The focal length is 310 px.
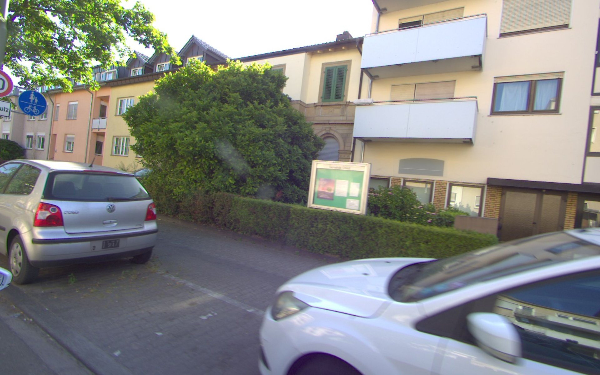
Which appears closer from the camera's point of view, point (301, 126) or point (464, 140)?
point (301, 126)

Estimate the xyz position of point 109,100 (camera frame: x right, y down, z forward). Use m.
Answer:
(-15.80, -7.56, 25.45)

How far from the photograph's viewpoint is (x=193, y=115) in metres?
7.89

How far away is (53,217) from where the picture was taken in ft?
11.9

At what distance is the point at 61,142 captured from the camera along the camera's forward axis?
98.6ft

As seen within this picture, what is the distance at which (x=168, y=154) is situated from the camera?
799 cm

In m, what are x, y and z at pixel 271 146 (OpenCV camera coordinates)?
(-0.83, -1.33, 8.54)

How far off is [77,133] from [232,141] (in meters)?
27.9

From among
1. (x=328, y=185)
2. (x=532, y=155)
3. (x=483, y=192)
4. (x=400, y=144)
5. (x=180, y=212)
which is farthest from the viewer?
(x=400, y=144)

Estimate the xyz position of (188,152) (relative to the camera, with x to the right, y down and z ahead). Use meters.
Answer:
(-2.70, -1.01, 7.38)

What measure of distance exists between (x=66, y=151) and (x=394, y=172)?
102 feet

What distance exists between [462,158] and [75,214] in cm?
1195

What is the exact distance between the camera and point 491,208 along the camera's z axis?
1109cm

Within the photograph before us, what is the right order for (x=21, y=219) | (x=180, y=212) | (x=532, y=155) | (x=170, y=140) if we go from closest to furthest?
(x=21, y=219) → (x=170, y=140) → (x=180, y=212) → (x=532, y=155)

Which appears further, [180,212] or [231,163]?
[180,212]

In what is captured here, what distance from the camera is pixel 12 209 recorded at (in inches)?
149

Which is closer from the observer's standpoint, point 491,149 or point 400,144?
point 491,149

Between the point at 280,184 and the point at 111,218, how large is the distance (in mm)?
5439

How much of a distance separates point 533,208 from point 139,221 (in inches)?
467

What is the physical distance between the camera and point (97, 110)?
27.2 m

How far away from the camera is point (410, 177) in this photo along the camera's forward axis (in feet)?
41.3

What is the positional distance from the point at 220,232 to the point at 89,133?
85.8ft

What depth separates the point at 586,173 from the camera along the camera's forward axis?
32.2 feet
